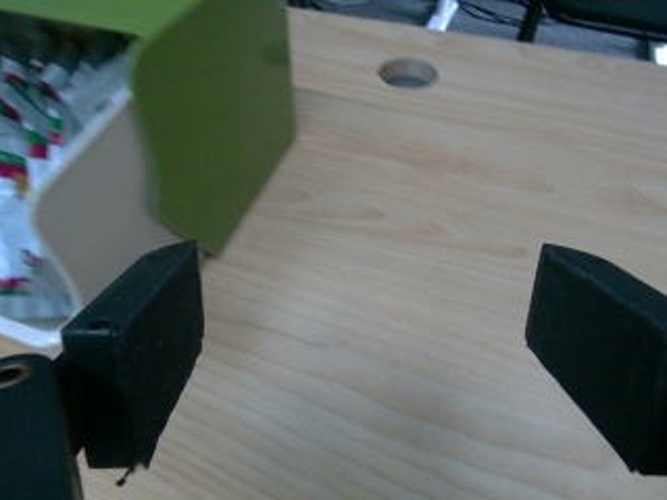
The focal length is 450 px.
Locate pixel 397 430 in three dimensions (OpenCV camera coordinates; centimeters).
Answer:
(2.8, 7.9, 19.9)

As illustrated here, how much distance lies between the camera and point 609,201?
0.287 m

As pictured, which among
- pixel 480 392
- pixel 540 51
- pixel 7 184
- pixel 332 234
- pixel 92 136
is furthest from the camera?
pixel 540 51

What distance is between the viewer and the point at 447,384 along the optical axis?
212 mm

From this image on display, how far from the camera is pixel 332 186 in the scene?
29.6 centimetres

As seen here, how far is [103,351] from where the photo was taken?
6.4cm

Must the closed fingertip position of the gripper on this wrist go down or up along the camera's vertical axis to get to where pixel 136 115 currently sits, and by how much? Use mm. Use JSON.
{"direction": "up", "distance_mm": 55}

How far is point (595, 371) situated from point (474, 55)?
38.4cm

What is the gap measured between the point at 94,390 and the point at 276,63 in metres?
0.237

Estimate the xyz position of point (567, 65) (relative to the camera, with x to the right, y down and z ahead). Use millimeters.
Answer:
(198, -156, 387)

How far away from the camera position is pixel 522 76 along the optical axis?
0.380 metres

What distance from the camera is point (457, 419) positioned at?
0.663 ft

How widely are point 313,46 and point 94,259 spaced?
323 mm

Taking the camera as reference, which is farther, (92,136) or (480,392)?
(480,392)

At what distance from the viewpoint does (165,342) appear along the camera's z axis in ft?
0.260

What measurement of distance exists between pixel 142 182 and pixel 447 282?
0.528 ft

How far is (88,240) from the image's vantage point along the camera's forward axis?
0.515 ft

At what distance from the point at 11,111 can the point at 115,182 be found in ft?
0.278

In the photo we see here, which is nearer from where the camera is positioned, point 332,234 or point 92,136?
point 92,136

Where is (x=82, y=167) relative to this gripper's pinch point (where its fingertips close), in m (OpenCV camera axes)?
(-0.087, -0.033, 0.032)

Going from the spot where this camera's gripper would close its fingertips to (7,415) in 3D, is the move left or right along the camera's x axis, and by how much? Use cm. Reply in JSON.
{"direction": "left", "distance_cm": 4.5}

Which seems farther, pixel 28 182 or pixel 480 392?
pixel 480 392

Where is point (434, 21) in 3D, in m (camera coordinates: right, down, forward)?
(0.377, -0.854, 1.697)

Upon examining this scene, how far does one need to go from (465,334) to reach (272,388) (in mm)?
99

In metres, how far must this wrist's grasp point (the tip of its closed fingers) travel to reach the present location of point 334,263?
0.144

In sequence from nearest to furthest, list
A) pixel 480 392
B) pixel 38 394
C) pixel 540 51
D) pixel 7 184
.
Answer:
1. pixel 38 394
2. pixel 7 184
3. pixel 480 392
4. pixel 540 51

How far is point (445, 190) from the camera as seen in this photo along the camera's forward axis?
294 mm
